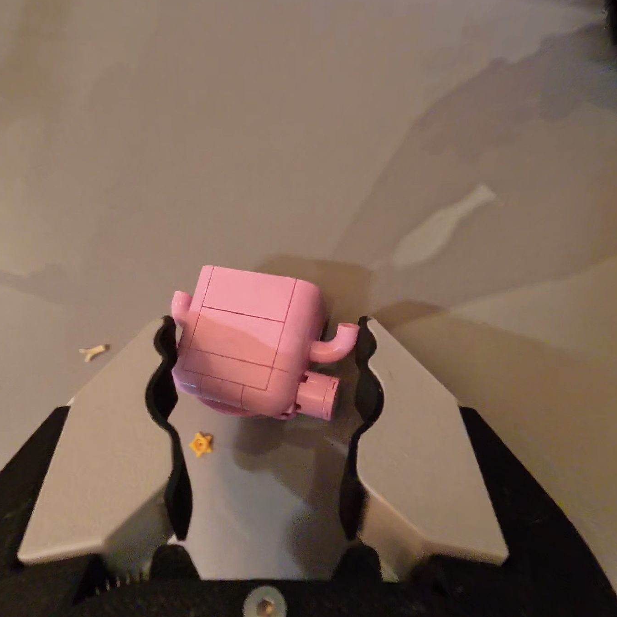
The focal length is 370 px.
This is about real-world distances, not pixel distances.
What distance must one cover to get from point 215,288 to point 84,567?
96 millimetres

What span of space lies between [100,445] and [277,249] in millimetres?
122

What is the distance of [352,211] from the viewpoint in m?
0.179

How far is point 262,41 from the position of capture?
21.5 centimetres

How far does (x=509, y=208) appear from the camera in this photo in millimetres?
174

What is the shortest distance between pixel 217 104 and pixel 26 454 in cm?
19.2

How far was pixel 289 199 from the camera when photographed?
184mm

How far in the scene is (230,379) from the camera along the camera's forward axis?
4.79 inches

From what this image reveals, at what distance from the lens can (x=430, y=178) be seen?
7.14 inches

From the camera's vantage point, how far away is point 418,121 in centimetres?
19.1

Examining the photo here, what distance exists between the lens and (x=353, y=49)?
20.8 centimetres

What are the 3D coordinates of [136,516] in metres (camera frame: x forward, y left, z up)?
(0.058, 0.031, -0.037)

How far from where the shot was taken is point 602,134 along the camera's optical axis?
7.13 inches

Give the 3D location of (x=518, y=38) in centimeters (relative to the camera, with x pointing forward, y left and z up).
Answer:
(20.0, -9.3, 12.0)

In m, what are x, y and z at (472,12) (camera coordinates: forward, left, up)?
(0.207, -0.075, 0.137)
